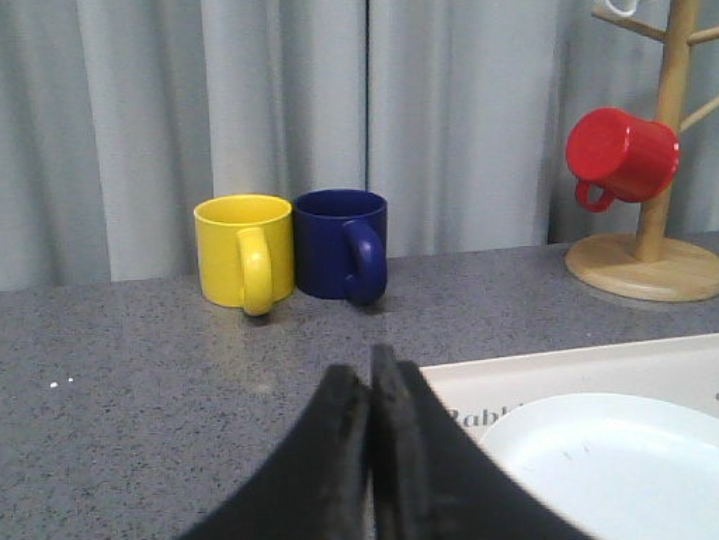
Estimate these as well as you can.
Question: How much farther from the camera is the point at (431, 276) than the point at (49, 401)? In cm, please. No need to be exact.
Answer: 19

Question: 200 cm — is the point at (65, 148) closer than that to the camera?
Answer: Yes.

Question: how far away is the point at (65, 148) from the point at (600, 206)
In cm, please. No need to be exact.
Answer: 51

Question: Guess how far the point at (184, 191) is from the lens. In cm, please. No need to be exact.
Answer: 69

